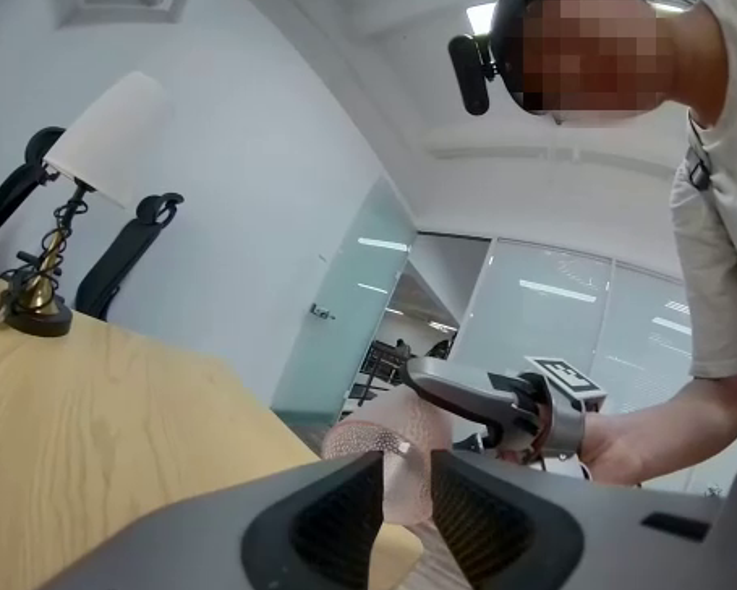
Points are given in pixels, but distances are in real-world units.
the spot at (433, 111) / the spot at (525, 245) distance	1.80 m
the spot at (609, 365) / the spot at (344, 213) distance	2.43 m
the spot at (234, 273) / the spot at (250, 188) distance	0.54 m
